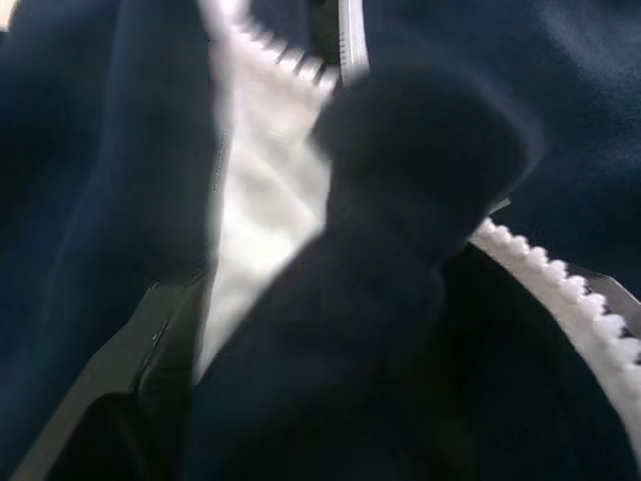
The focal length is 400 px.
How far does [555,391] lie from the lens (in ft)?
0.23

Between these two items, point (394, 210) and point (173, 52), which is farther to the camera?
point (173, 52)

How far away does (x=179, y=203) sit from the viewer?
0.10m

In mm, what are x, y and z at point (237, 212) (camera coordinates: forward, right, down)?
(94, -20, -7)

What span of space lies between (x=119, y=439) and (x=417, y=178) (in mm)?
65

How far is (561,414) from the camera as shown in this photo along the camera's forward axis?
69 mm

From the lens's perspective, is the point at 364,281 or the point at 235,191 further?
the point at 235,191

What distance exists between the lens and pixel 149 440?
0.06 meters

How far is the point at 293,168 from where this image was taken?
0.09 m

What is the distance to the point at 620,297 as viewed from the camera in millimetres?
69

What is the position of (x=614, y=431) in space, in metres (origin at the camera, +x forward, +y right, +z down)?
(0.061, 0.046, 0.030)

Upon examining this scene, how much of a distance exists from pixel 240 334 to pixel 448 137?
0.05 meters

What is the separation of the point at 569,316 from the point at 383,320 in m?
0.03

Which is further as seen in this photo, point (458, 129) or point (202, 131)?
point (202, 131)

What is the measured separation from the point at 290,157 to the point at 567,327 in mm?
65

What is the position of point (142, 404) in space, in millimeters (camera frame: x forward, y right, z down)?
(62, -28, 26)

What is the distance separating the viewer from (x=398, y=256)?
0.234ft

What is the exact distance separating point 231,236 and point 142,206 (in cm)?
2.7

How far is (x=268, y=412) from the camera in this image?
0.07 metres

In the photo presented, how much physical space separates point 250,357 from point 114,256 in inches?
1.95

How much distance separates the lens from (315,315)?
0.07 metres
